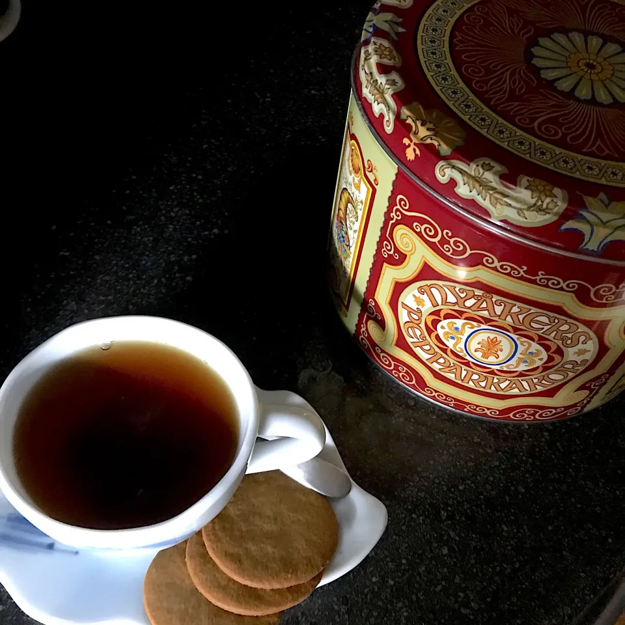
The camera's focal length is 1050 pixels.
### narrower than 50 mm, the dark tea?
no

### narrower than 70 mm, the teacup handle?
yes

